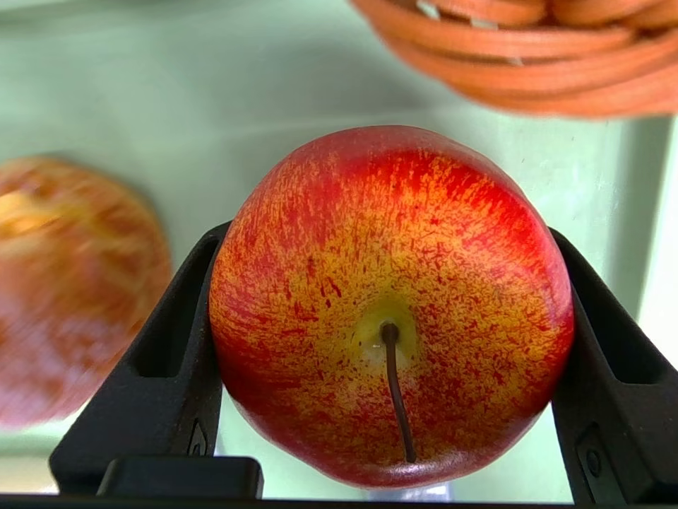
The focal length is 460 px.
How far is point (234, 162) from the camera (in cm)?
15.1
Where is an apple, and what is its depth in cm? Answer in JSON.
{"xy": [392, 295], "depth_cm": 8.4}
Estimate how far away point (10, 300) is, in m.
0.106
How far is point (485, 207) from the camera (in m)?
0.083
